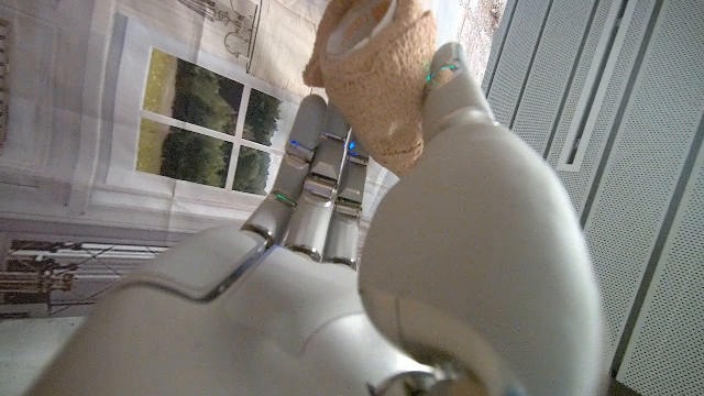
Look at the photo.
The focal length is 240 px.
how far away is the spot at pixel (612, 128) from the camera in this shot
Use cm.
94.0cm
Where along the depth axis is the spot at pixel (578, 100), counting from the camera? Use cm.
104.4cm
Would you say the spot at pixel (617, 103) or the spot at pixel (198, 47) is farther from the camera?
The spot at pixel (617, 103)
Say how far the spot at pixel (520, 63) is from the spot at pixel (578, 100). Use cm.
36.9cm
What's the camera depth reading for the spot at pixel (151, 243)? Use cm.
38.0cm
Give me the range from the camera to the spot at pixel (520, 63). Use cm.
127.6cm
